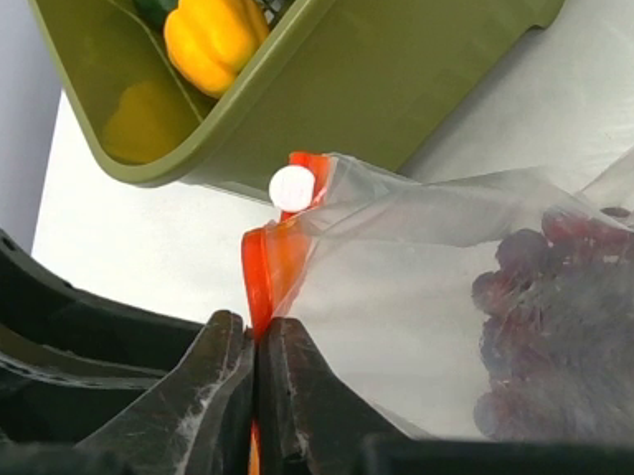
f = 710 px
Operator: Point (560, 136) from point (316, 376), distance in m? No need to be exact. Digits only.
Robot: 0.33
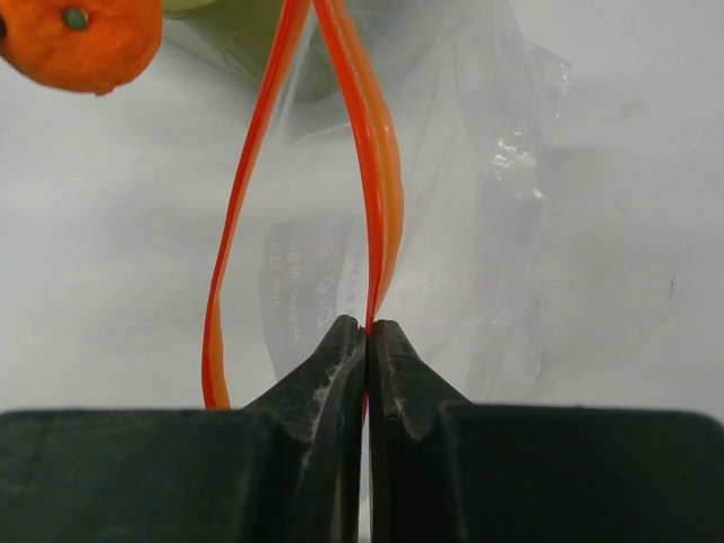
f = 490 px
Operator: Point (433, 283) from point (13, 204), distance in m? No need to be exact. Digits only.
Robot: 0.49
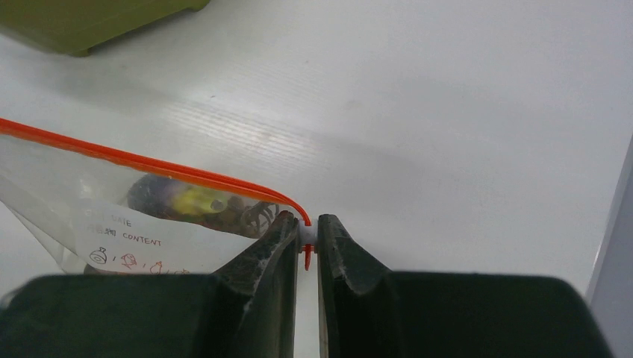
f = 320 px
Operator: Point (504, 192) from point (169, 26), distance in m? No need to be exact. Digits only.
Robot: 0.44
